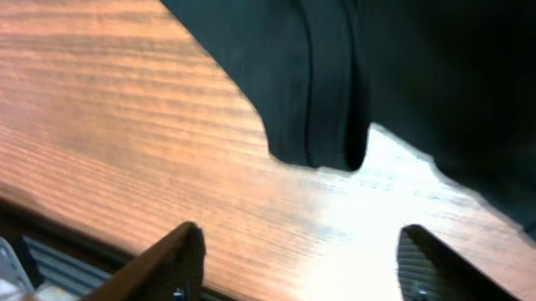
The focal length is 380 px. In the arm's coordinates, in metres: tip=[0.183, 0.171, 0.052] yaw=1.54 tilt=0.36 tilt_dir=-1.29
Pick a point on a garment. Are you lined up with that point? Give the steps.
Garment: pixel (454, 20)
Going straight down, the gripper lands at: (353, 122)
Error right in the image ~ 0.028 m
Error up in the image ~ 0.043 m
Image right, in the arm's axes = (cos(yaw), sin(yaw)) = (cos(1.54), sin(1.54)) = (0.031, 1.000)
Image up, in the arm's axes = (-sin(yaw), cos(yaw)) = (-1.000, 0.031)
Move = error right * image right + error up * image up = 0.028 * (0.031, 1.000) + 0.043 * (-1.000, 0.031) = (-0.042, 0.029) m
Target = tip + move = (0.183, 0.171) + (-0.042, 0.029) = (0.141, 0.200) m
Distance to move = sqrt((-0.042)**2 + 0.029**2) = 0.051 m
Lined up (within 0.02 m)? 0.051 >= 0.02, so no
